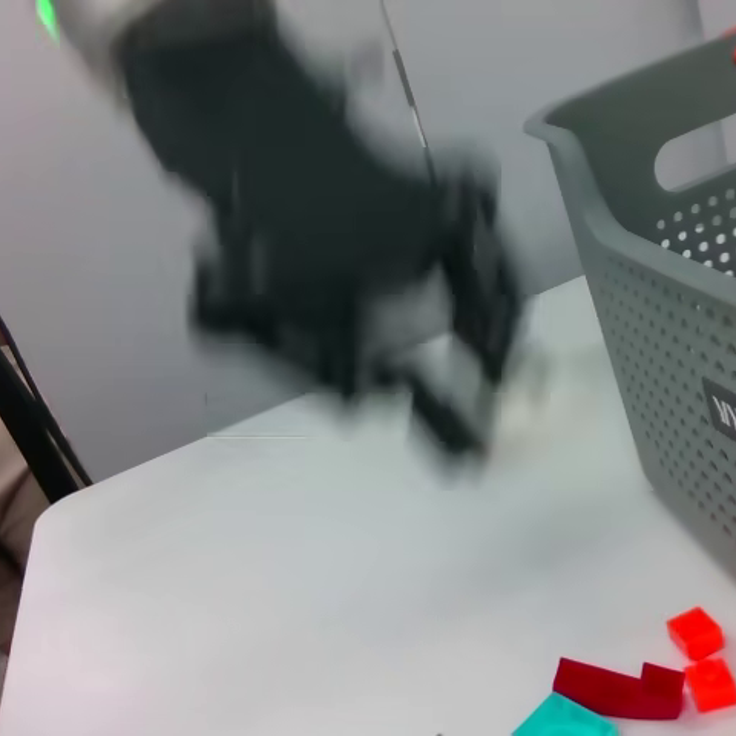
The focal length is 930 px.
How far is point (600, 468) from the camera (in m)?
0.504
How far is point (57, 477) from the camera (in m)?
1.075
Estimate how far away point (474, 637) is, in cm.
42.1
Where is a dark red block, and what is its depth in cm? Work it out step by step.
Pixel: (609, 693)
Edge pixels: (554, 687), (681, 694)
Apparent size = √((681 - 554)² + (694 - 687)²) = 127 px
True size ≈ 4.7 cm
Distance = focal length × true size / apparent size = 930 × 4.7 / 127 = 34.4 cm
